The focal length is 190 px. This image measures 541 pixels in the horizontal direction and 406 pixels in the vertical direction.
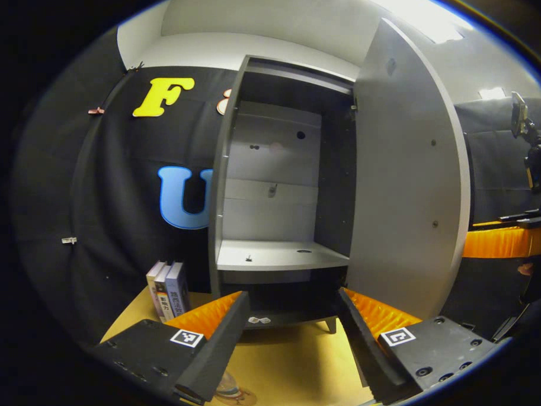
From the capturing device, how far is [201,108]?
800 millimetres

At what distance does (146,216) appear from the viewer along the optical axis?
729 mm

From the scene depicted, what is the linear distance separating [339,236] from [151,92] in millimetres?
1170

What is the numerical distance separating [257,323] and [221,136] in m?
0.529

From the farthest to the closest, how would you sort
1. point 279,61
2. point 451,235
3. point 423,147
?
point 279,61, point 423,147, point 451,235

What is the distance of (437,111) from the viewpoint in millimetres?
206

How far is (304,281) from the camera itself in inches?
27.87

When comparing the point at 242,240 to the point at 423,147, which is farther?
the point at 242,240

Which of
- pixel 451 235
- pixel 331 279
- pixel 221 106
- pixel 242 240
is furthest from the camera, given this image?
pixel 221 106

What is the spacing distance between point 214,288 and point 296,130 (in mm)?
717

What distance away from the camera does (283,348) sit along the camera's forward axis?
423 mm

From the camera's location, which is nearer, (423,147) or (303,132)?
(423,147)

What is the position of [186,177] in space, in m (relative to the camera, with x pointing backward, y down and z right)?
(-0.793, -0.129, -0.382)

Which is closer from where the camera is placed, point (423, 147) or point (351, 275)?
point (423, 147)

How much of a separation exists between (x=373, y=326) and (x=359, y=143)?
0.514 m

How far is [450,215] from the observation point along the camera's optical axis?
20.3 centimetres

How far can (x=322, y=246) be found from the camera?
25.35 inches

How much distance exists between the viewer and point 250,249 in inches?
21.99

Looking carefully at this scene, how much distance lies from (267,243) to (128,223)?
65.3 centimetres

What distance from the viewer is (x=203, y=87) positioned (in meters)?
0.792

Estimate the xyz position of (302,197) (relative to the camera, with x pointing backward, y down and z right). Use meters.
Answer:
(-0.743, -0.027, 0.127)

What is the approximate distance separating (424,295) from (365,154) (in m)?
0.409

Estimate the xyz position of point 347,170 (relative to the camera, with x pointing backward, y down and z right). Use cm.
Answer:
(-53.3, -11.3, 23.2)
